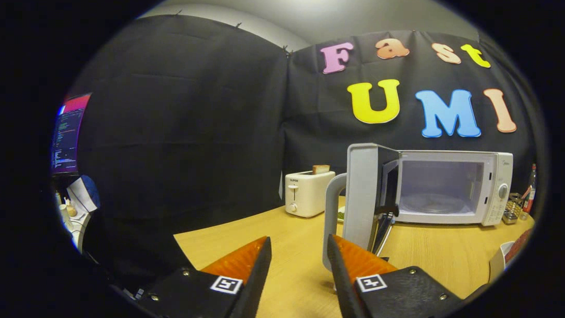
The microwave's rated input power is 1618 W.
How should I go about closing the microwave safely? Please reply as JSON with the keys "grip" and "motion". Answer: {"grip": "hold the door by its handle", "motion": "swing the door gently on its hinge until it shuts, keeping fingers clear of the gap"}
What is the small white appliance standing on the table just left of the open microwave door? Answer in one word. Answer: Toaster
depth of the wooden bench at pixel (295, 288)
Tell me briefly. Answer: The wooden bench at pixel (295, 288) lies at roughly 19.9cm from the camera.
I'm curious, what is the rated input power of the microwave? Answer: The microwave's rated input power is 1618 W.
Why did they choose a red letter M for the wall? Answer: The M is blue, not red.
